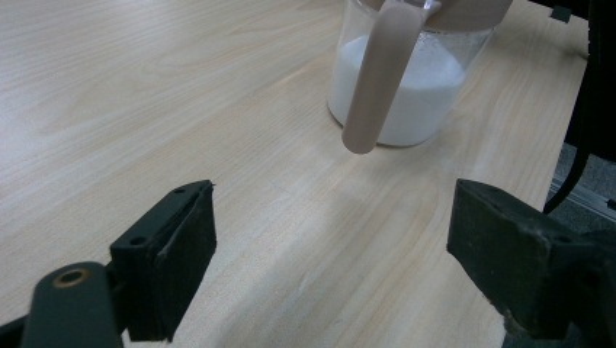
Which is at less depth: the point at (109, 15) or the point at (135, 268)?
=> point at (135, 268)
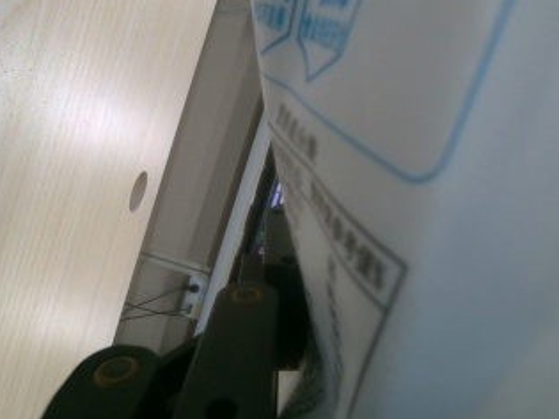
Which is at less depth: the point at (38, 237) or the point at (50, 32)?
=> point at (50, 32)
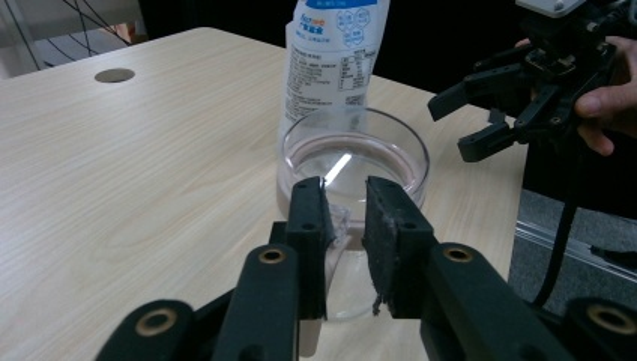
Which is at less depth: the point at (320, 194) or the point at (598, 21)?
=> point at (320, 194)
